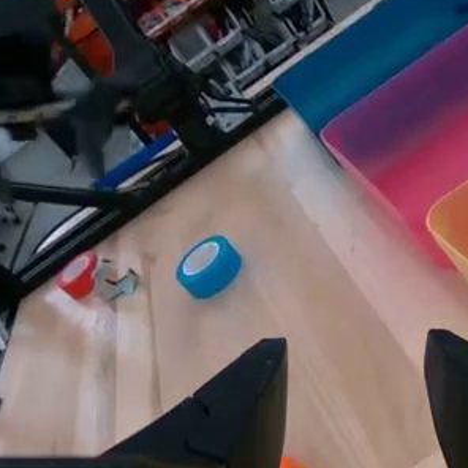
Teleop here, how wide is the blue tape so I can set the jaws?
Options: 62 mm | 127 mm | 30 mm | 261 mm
62 mm
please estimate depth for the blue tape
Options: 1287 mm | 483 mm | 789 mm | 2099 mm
483 mm
